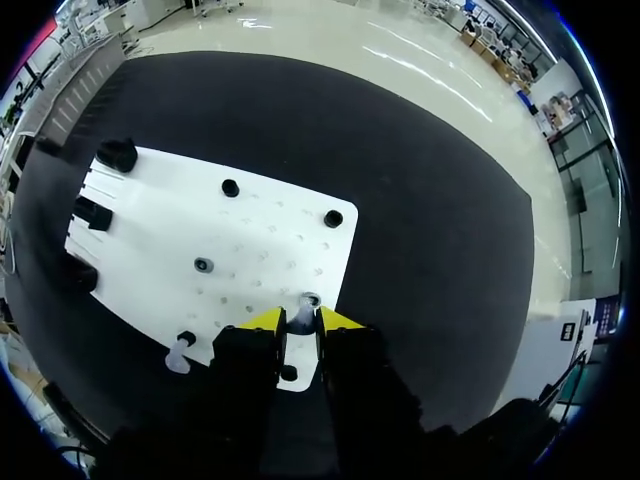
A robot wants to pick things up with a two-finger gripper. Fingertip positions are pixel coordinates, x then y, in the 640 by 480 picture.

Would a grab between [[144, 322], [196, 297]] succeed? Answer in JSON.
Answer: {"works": false, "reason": "misses"}

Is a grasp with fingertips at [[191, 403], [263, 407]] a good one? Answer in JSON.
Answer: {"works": false, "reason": "misses"}

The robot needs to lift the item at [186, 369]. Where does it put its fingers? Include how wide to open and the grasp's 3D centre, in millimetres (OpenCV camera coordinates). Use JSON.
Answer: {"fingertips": [[168, 348], [207, 346]], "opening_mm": 36, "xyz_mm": [-90, 85, 122]}

